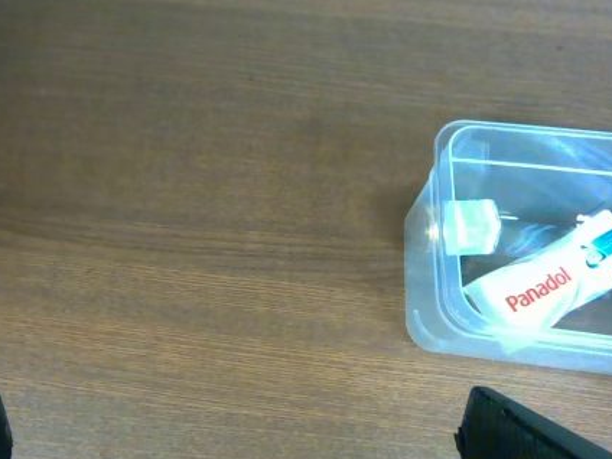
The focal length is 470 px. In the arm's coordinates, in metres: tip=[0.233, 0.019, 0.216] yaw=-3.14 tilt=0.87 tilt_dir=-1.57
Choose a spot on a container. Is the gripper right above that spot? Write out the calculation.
Container: pixel (557, 175)
Going straight down, the gripper lands at: (235, 443)
Error right in the picture ~ 0.214 m
Error up in the picture ~ 0.167 m
Picture right, in the arm's axes = (cos(yaw), sin(yaw)) = (cos(-3.14), sin(-3.14)) = (-1.000, -0.002)
Picture up, in the arm's axes = (-sin(yaw), cos(yaw)) = (0.002, -1.000)
Move = error right * picture right + error up * picture up = 0.214 * (-1.000, -0.002) + 0.167 * (0.002, -1.000) = (-0.214, -0.167) m
Goal = tip + move = (0.233, 0.019) + (-0.214, -0.167) = (0.019, -0.148) m
Distance to move = sqrt((-0.214)**2 + (-0.167)**2) = 0.271 m
Lined up (within 0.02 m)? 0.271 >= 0.02, so no
